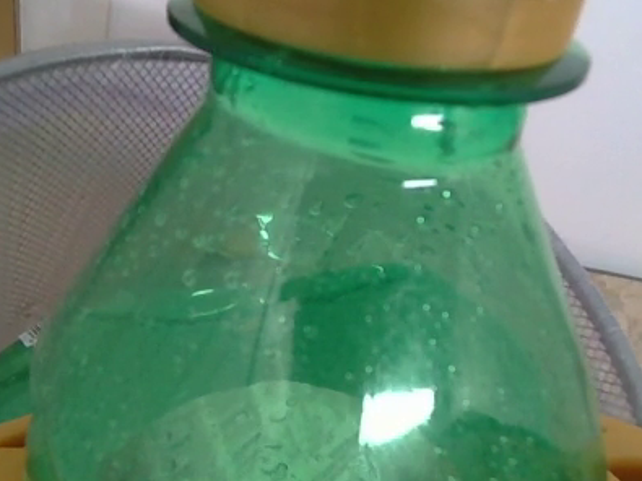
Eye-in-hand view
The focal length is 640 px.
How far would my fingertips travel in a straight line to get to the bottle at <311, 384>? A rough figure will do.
Roughly 4 centimeters.
